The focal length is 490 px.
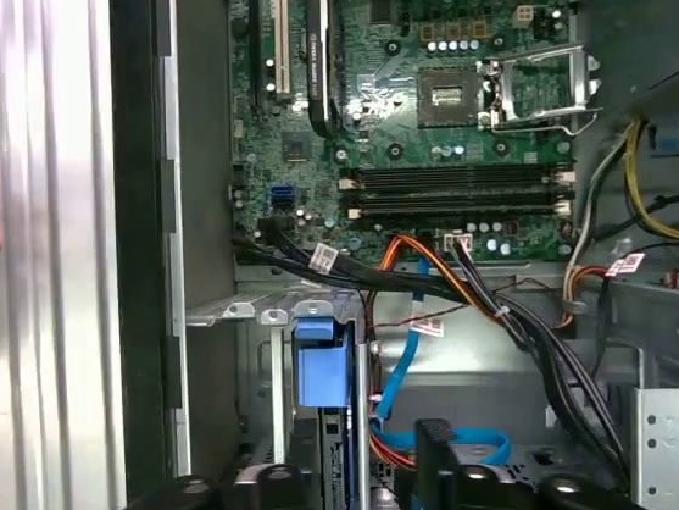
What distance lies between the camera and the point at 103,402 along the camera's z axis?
0.394 m

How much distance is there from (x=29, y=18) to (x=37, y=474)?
1.237 ft

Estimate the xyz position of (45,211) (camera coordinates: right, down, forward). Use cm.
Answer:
(-24.2, -3.6, 39.4)

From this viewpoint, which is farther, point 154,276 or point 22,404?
point 22,404

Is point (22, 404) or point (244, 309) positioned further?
point (22, 404)

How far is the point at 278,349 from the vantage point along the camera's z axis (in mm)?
220

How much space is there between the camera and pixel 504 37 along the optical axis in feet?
1.125

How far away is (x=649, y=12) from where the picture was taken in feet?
0.846

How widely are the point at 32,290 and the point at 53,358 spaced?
0.191ft

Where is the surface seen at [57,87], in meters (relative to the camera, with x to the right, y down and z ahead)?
(-0.231, -0.137, 0.391)

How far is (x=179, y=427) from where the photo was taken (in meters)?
0.211

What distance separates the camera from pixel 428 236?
0.335 m

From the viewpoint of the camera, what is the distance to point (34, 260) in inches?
15.58

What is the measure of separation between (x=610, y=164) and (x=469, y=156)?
3.72 inches

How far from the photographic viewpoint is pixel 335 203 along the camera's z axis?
0.355 meters

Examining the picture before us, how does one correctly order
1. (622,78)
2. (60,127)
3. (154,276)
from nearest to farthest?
(154,276) < (622,78) < (60,127)

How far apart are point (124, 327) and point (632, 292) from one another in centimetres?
25.8

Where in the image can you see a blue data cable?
(395,372)
